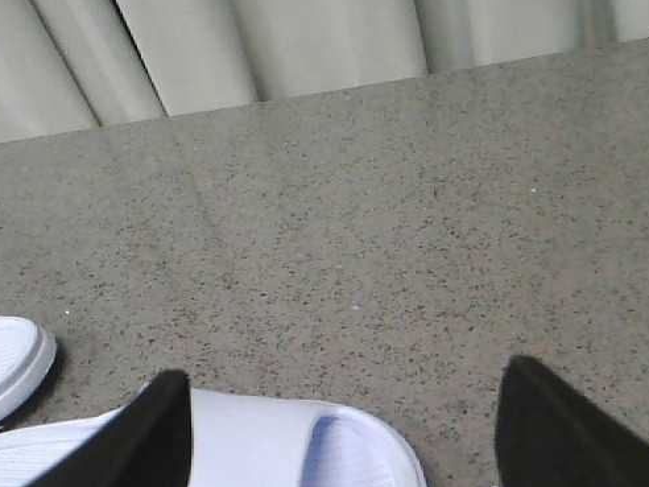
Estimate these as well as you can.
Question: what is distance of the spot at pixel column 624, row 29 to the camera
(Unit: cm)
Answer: Close to 56.2 cm.

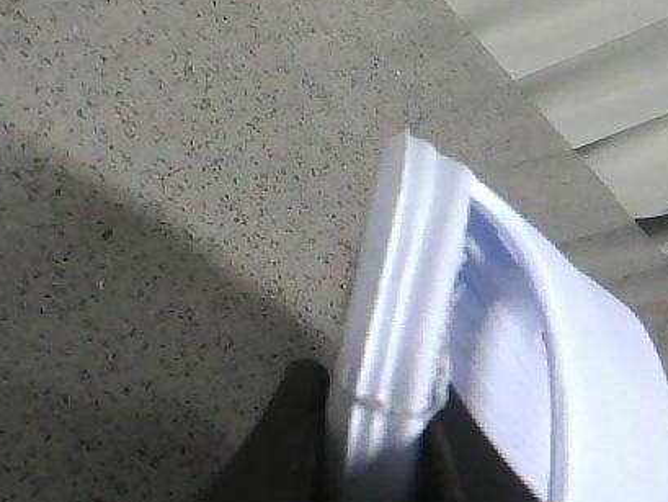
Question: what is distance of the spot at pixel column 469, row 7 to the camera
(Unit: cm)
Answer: Close to 60.8 cm.

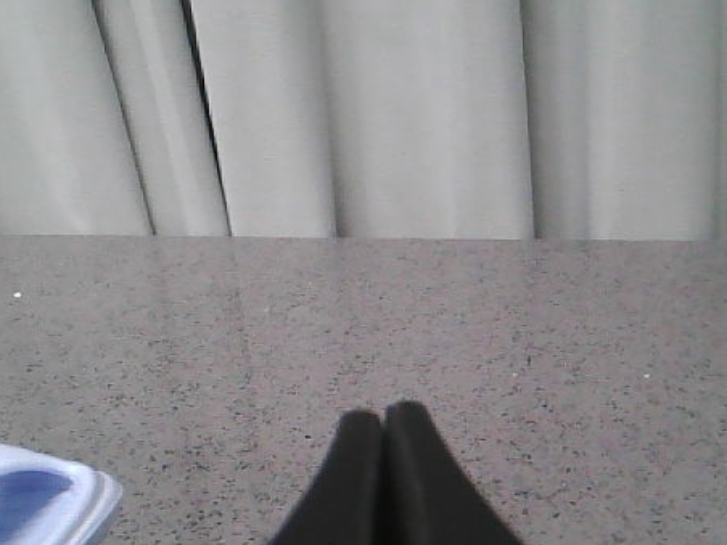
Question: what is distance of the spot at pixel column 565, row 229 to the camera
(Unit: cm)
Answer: Close to 64.3 cm.

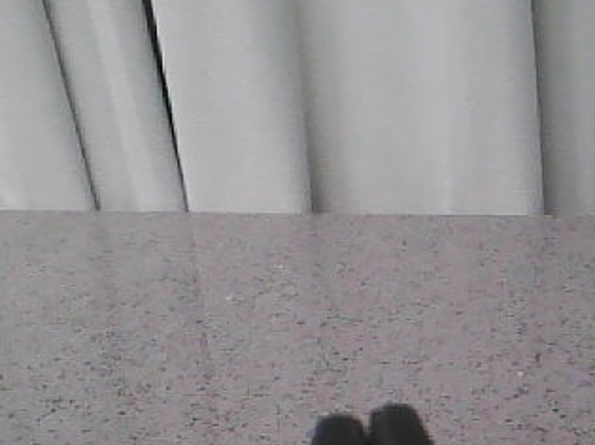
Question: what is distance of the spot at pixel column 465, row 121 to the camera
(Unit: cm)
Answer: Close to 61.7 cm.

